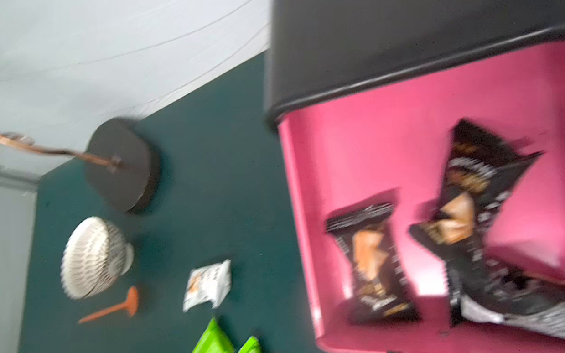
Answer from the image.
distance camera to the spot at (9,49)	50.0 centimeters.
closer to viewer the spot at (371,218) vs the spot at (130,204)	The spot at (371,218).
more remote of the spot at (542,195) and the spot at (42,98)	The spot at (42,98).
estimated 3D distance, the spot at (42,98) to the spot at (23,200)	30.7 centimeters.
